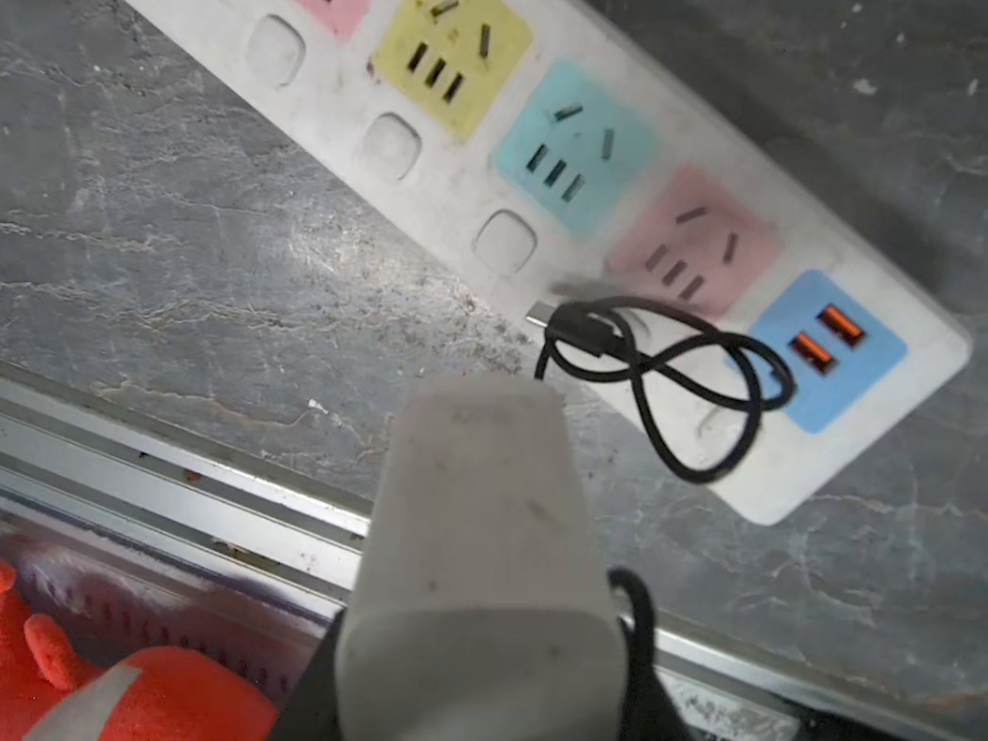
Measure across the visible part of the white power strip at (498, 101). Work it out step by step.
Actual size ≈ 7.7 cm
Endpoints: (396, 224), (582, 3)
Size in pixels = √((582 - 396)² + (224 - 3)²) = 289 px
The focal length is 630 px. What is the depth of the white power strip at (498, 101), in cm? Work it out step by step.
Depth = focal length × actual size / size in pixels = 630 × 7.7 / 289 = 16.8 cm
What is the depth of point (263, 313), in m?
0.245
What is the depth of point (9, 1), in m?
0.229
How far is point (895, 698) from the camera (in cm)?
23.3
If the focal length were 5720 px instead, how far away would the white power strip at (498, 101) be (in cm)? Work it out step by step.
Depth = focal length × actual size / size in pixels = 5720 × 7.7 / 289 = 152.4 cm
